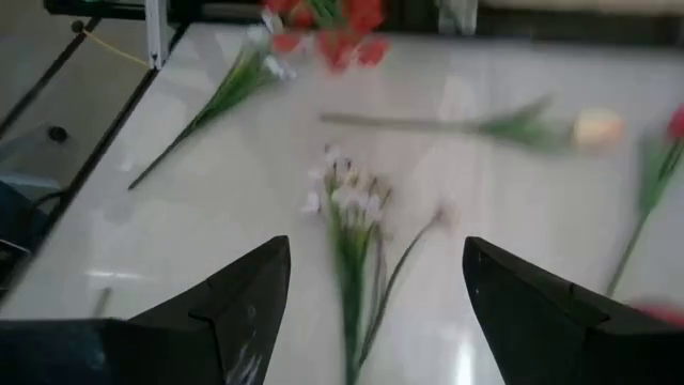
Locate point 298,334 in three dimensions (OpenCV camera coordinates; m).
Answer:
(-0.043, 0.125, 0.308)

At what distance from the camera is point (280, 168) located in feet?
1.31

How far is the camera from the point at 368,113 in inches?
17.00

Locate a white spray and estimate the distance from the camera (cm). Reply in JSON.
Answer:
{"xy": [344, 203], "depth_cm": 32.4}

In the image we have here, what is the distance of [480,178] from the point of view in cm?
37.2

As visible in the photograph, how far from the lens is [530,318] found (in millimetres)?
73

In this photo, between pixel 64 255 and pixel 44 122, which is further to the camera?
pixel 44 122

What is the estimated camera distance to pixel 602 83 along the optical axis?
42.7 centimetres

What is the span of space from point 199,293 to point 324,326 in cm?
26.2

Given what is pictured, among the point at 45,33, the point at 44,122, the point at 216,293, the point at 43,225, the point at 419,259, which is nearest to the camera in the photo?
the point at 216,293

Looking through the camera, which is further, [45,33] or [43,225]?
[45,33]

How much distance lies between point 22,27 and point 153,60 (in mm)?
2365

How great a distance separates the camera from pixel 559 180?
363 mm

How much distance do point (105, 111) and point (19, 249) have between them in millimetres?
1575

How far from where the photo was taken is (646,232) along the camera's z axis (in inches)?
12.88

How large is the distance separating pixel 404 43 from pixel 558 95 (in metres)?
0.21

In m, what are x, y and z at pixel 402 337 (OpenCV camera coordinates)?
(0.048, 0.124, 0.299)

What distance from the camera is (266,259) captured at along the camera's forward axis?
3.33 inches
